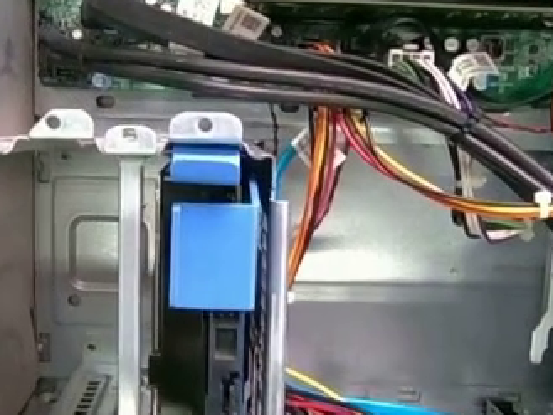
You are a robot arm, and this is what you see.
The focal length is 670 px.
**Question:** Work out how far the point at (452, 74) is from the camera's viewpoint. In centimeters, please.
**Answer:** Maybe 28.9 cm.

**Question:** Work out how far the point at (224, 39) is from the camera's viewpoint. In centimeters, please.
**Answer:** Maybe 22.1 cm.

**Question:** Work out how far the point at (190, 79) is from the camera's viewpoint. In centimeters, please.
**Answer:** Maybe 22.3 cm.

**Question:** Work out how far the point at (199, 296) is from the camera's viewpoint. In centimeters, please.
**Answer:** Maybe 16.1 cm.

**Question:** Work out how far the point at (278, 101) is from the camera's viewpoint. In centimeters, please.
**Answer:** Maybe 22.7 cm.

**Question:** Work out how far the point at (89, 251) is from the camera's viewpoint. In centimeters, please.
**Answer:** Maybe 31.0 cm.

